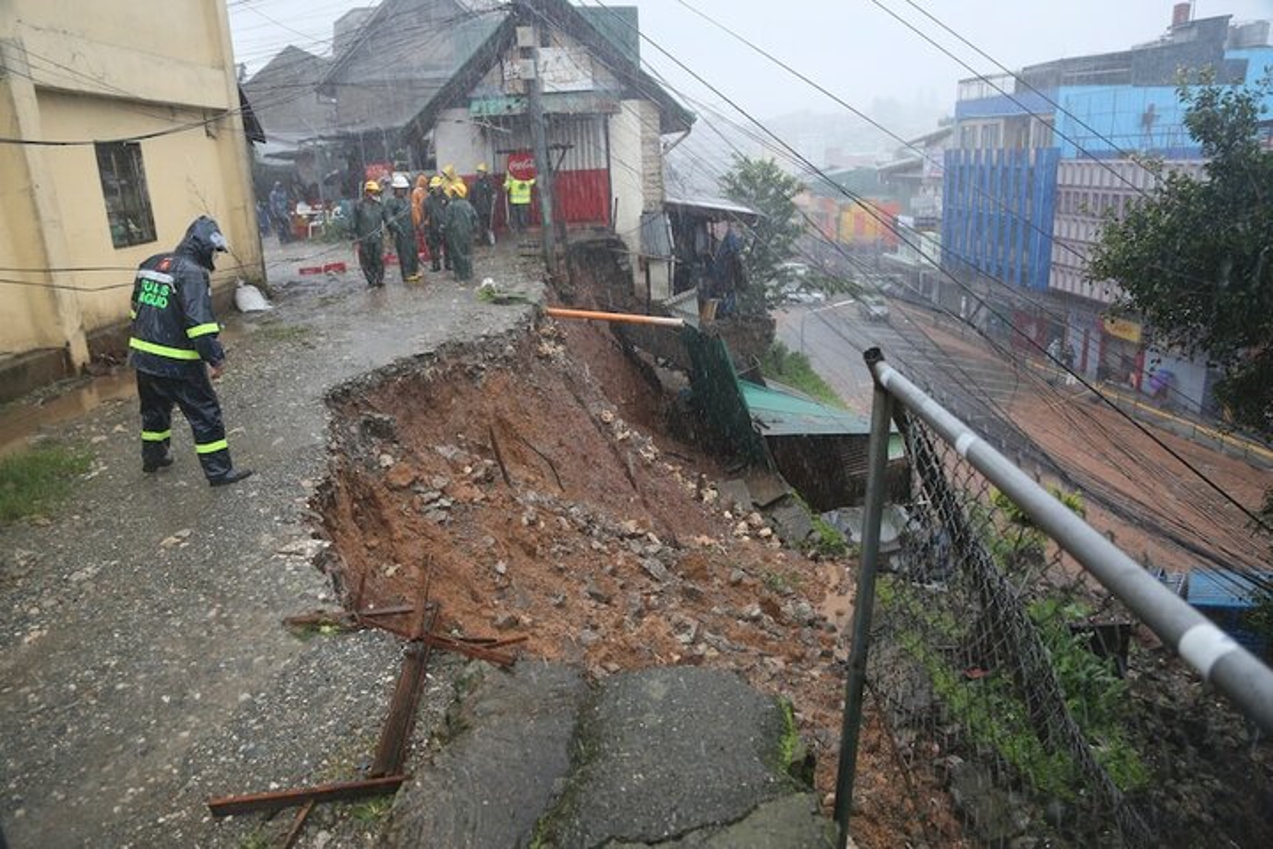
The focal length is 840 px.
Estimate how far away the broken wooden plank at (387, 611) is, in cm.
387.9
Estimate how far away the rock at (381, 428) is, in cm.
644.1
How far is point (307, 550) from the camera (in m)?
4.45
